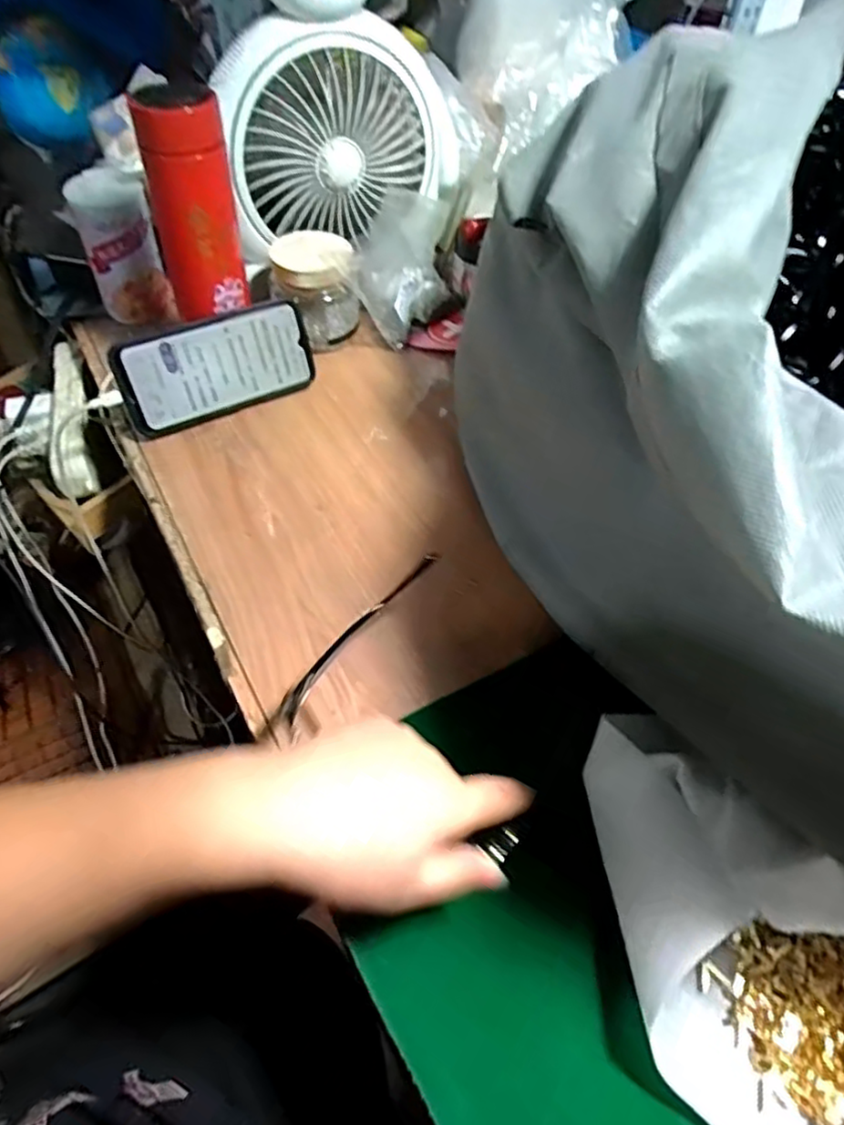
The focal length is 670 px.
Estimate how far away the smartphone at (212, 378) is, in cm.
58.5
